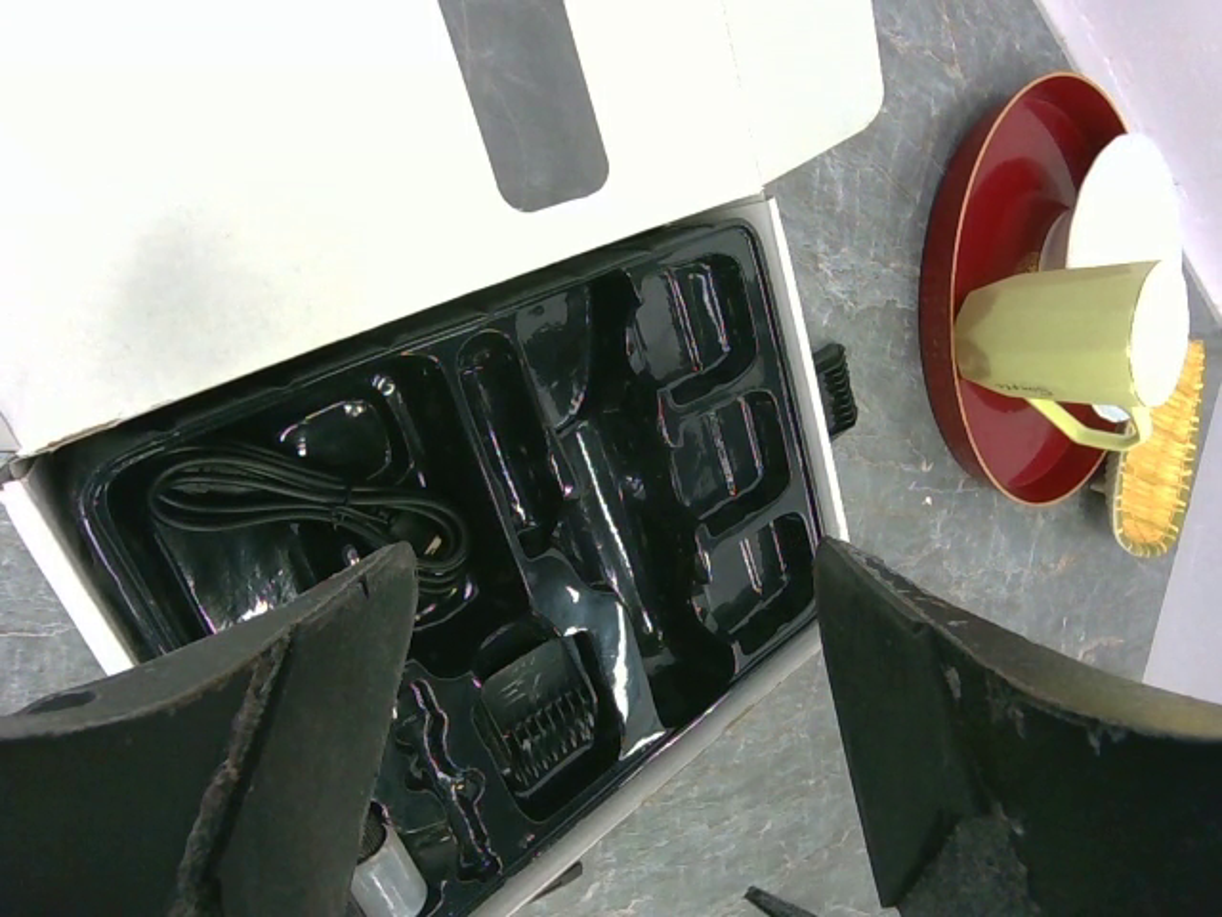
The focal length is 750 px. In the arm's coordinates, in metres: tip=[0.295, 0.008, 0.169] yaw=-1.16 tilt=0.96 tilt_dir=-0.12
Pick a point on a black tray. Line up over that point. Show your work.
Black tray: pixel (600, 409)
Where the gripper would land: (389, 485)
Error right in the image ≈ 0.090 m
Error up in the image ≈ 0.024 m
Image right, in the arm's axes = (cos(yaw), sin(yaw)) = (cos(-1.16), sin(-1.16)) = (0.399, -0.917)
Image up, in the arm's axes = (-sin(yaw), cos(yaw)) = (0.917, 0.399)
Move = error right × image right + error up × image up = 0.090 × (0.399, -0.917) + 0.024 × (0.917, 0.399) = (0.058, -0.073) m
New position = tip + move = (0.295, 0.008) + (0.058, -0.073) = (0.353, -0.065) m
Length of the move = √(0.058² + (-0.073)²) = 0.093 m
Already lined up (within 0.02 m)? 0.093 ≥ 0.02, so no
